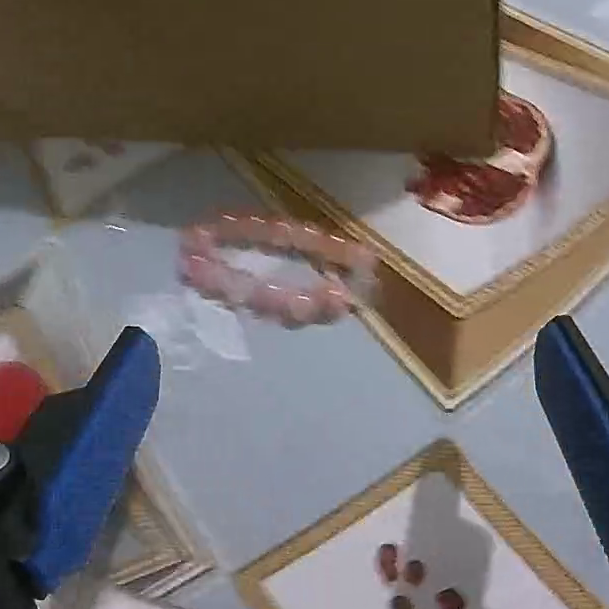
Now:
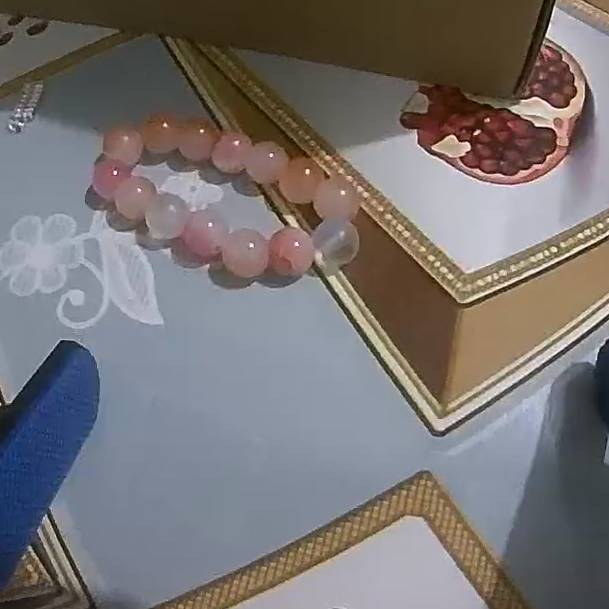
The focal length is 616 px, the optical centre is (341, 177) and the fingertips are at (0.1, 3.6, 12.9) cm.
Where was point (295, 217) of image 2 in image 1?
[333, 272]
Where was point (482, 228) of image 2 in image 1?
[473, 260]
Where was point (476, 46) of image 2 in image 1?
[445, 121]
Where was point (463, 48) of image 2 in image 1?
[441, 124]
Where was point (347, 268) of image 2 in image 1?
[375, 304]
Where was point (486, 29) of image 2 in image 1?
[453, 108]
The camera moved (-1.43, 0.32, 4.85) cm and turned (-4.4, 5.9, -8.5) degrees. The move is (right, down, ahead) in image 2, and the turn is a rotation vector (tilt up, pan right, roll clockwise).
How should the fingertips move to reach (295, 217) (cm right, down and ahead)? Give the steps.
Same point in image 1: (333, 272)
Lens distortion: small
Corrected for the turn = (333, 272) rotated by (4.4, -5.9, 8.5) degrees = (259, 218)
Disparity in x = 259 - 295 = -36 px
Pixels from centre = 259 - 341 = -82 px
Depth = (focal length · move right - pixels from centre · move ahead) / disparity = (616 · (-1.43) - (-82) · 4.85) / (-36) = (-880.88 - (-397.7)) / (-36) = -483.18 / (-36) = 13.4 cm
Right of the camera = (x - centre x) · depth / focal length = (295 - 341) · 13.4 / 616 = -1.0 cm
Down from the camera = (y - centre y) · depth / focal length = (217 - 177) · 13.4 / 616 = 0.9 cm
Offset = (right, down, depth) - fingertips = (-1.0, 0.9, 13.4) - (0.1, 3.6, 12.9) = (-1.1, -2.7, 0.5) cm
If I closed now, would that point be between the fingertips? no
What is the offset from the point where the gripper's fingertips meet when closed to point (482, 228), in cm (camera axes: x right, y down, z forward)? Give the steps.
Same point in image 1: (473, 260)
Lens distortion: small
Corrected for the turn = (473, 260) rotated by (4.4, -5.9, 8.5) degrees = (397, 225)
Disparity in x = 397 - 482 = -85 px
Pixels from centre = 397 - 341 = 56 px
Depth = (focal length · move right - pixels from centre · move ahead) / disparity = (616 · (-1.43) - 56 · 4.85) / (-85) = (-880.88 - 271.6) / (-85) = -1152.48 / (-85) = 13.6 cm
Right of the camera = (x - centre x) · depth / focal length = (482 - 341) · 13.6 / 616 = 3.1 cm
Down from the camera = (y - centre y) · depth / focal length = (228 - 177) · 13.6 / 616 = 1.1 cm
Offset = (right, down, depth) - fingertips = (3.1, 1.1, 13.6) - (0.1, 3.6, 12.9) = (3.0, -2.5, 0.7) cm
If I closed now, would that point be between the fingertips? no
